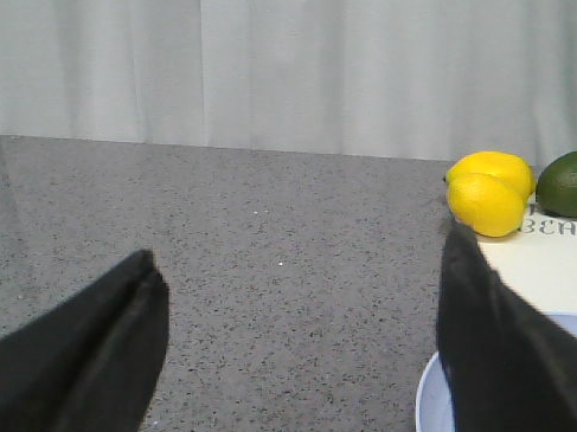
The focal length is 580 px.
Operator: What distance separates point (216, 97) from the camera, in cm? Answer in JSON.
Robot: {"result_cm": 74.0}
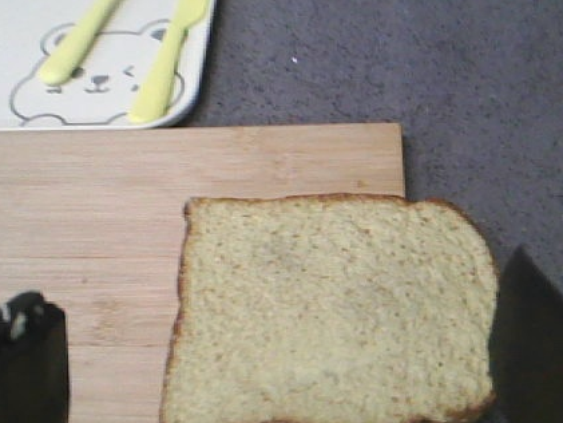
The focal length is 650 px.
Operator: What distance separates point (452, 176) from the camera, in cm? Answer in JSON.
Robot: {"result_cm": 36.3}
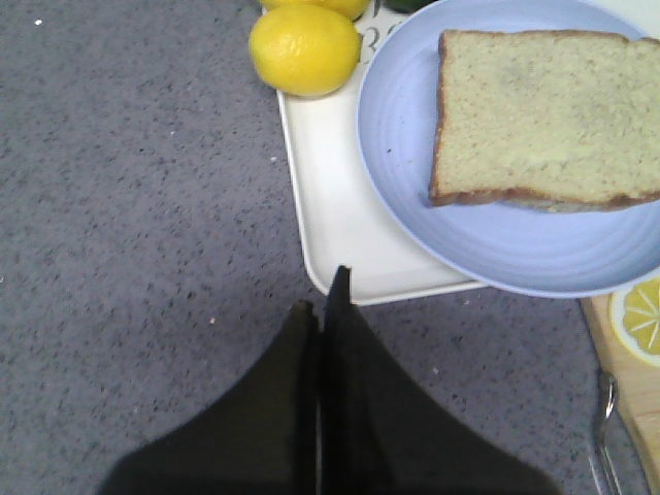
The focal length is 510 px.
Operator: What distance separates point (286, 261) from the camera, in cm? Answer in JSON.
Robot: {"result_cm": 32.6}
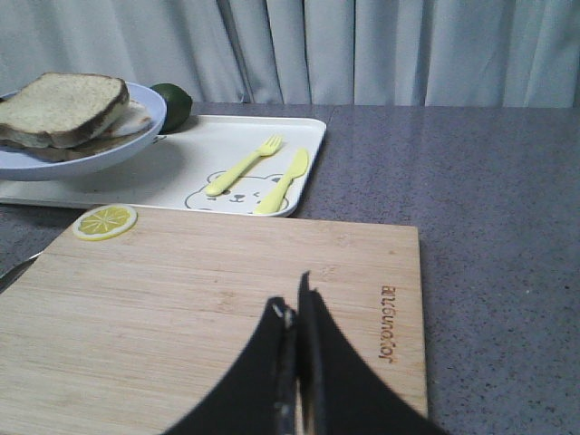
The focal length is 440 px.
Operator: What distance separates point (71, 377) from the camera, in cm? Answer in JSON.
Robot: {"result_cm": 28.5}
